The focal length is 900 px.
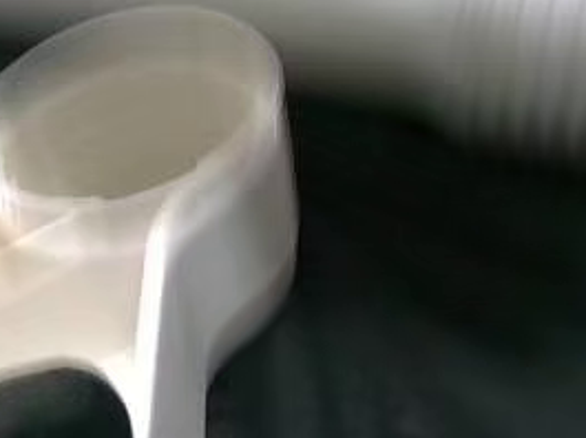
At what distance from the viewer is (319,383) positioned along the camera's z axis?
0.157 metres

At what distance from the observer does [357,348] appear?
16.1 centimetres

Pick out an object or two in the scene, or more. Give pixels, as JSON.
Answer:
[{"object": "empty round corner socket", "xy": [135, 131]}]

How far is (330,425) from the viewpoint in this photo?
0.495 feet

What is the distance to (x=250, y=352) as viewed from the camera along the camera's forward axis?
164mm

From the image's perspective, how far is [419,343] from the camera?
0.159 metres
